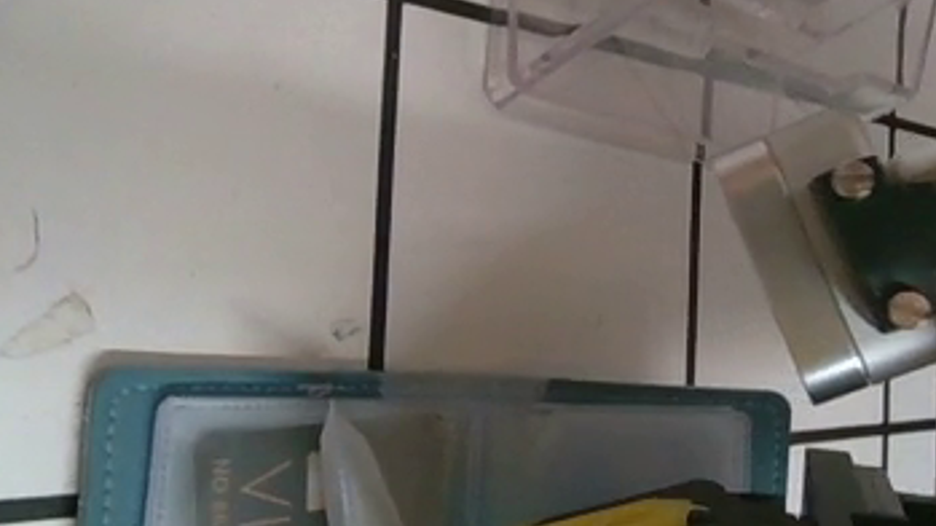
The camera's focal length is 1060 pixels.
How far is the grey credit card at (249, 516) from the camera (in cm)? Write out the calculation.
True size ≈ 2.4 cm
Edge pixels: (200, 519), (323, 512)
Size in the image = √((323 − 200)² + (519 − 512)²) = 123 px
Depth = focal length × true size / size in the image = 1060 × 2.4 / 123 = 20.7 cm
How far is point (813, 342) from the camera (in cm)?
15.0
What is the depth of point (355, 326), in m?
0.21
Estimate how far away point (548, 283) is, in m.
0.25
